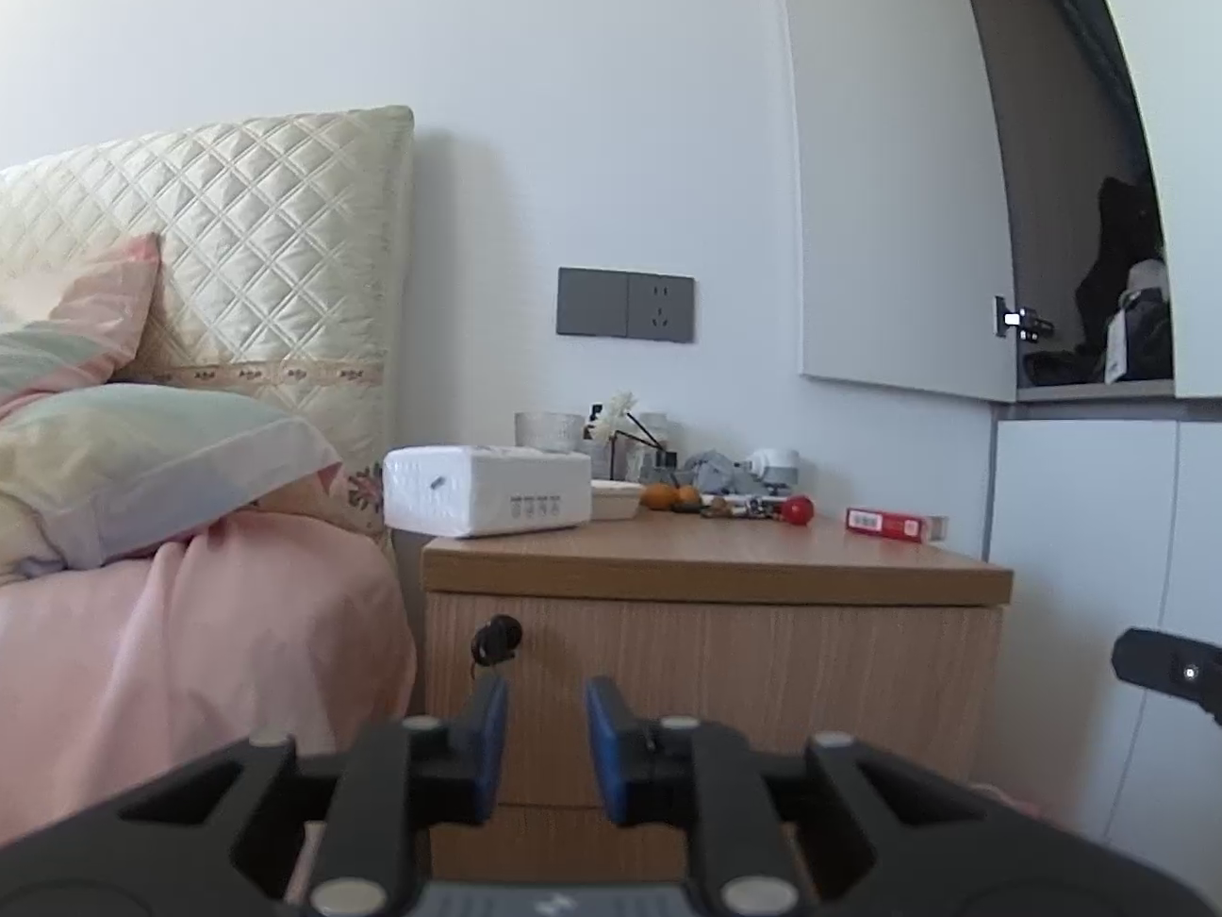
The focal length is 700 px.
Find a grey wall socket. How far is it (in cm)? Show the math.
Position in the image: (639, 307)
Edge pixels: (557, 300), (695, 310)
Apparent span = sqrt((695 - 557)^2 + (310 - 300)^2) = 138 px
True span: about 17.3 cm
Distance from the camera = focal length * true span / apparent span = 700 * 17.3 / 138 = 87.8 cm
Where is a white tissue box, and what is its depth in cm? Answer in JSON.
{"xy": [487, 492], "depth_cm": 44.6}
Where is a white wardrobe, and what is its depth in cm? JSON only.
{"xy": [1132, 610], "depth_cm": 57.5}
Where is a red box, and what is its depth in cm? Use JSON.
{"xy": [897, 523], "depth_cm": 55.8}
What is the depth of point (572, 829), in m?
0.43
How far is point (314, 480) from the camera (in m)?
0.57
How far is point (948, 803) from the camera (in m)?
0.07
